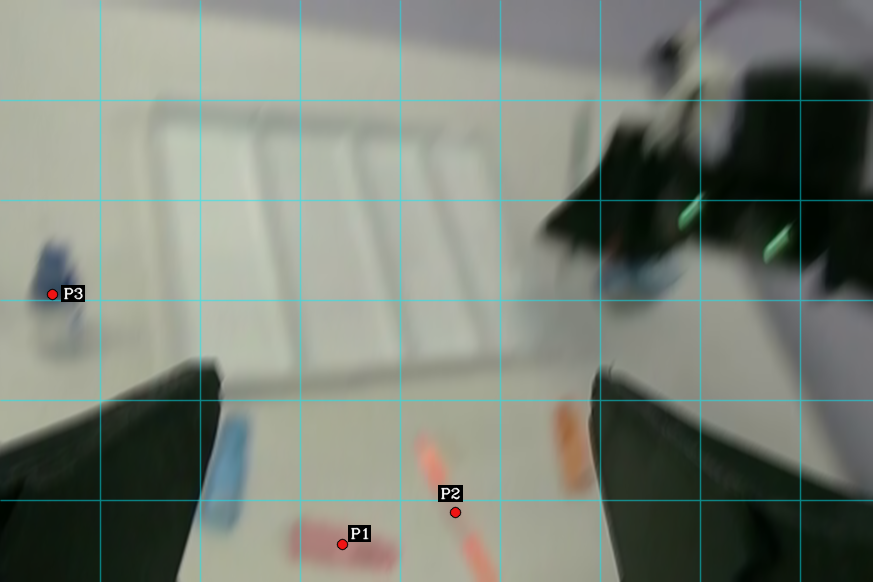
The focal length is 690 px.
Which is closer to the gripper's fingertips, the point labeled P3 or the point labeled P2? the point labeled P3
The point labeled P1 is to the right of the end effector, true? no
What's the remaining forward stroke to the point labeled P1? about 0.102 metres
